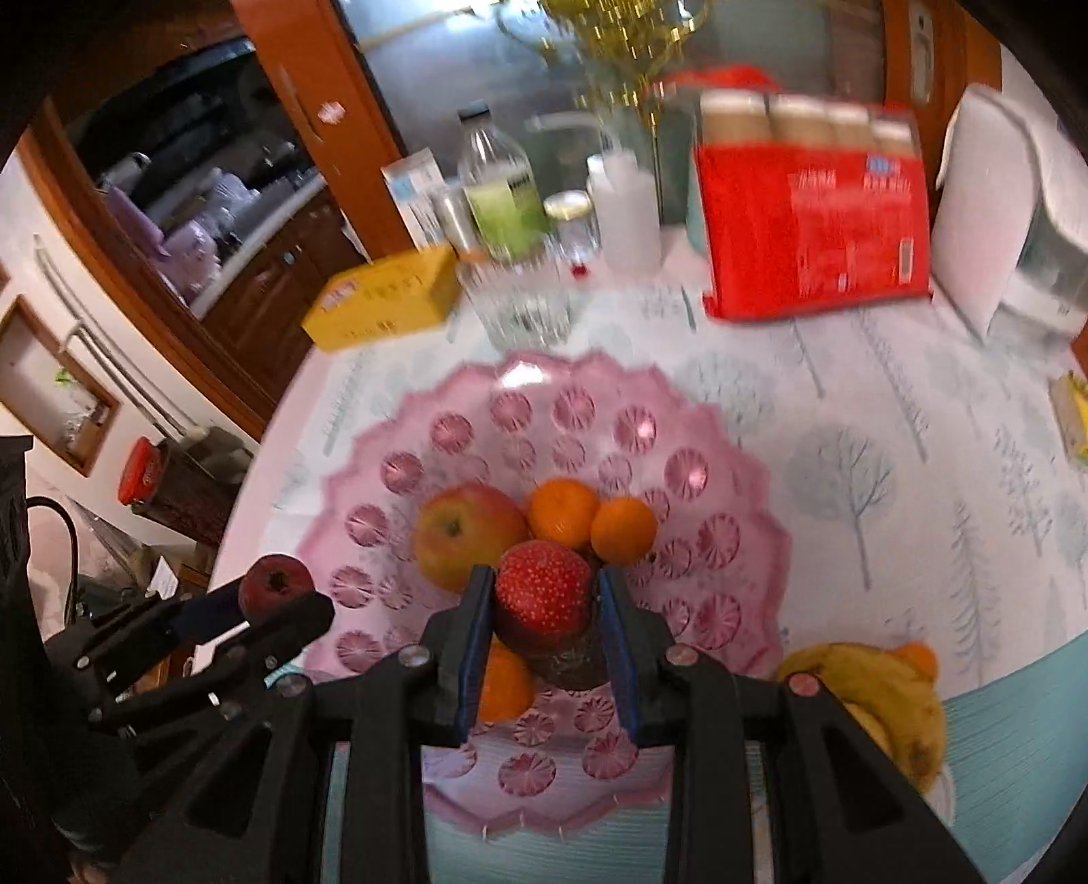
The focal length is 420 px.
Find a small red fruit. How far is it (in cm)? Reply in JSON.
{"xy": [542, 584], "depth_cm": 10.6}
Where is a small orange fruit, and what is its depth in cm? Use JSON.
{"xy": [508, 691], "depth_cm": 18.3}
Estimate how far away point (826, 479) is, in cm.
24.4
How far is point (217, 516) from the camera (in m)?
1.016
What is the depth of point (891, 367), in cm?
27.1
